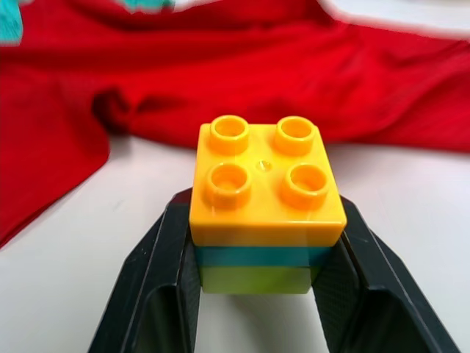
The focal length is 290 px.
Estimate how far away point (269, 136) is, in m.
0.078
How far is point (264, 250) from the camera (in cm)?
6.6
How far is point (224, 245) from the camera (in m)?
0.066
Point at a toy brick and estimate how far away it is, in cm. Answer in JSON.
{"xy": [264, 199], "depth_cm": 6.4}
